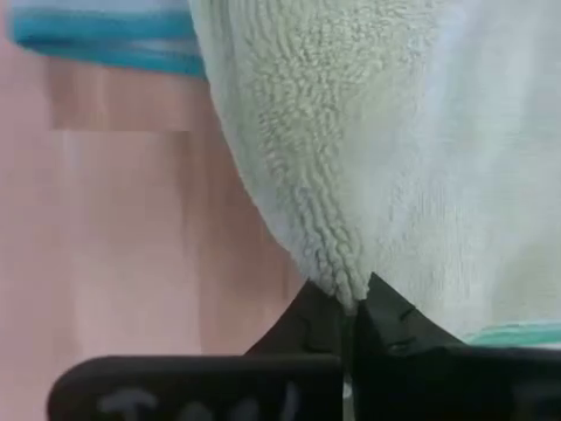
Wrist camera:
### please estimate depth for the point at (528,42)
14 centimeters

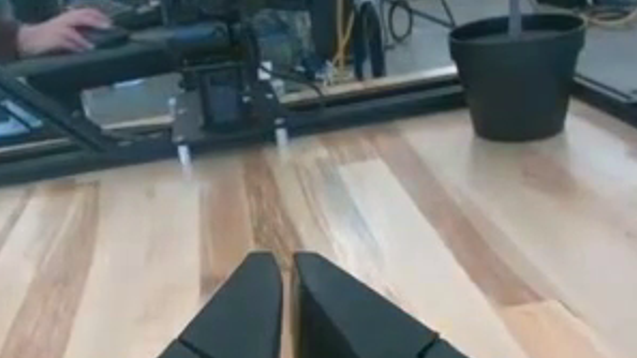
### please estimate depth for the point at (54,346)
43 centimeters

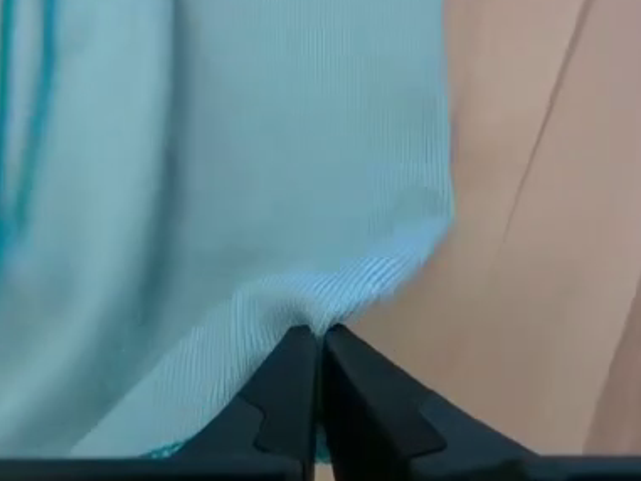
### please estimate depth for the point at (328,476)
17 centimeters

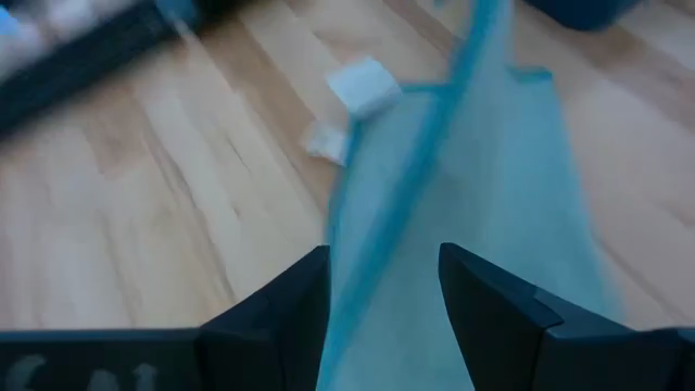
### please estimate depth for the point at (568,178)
22 centimeters

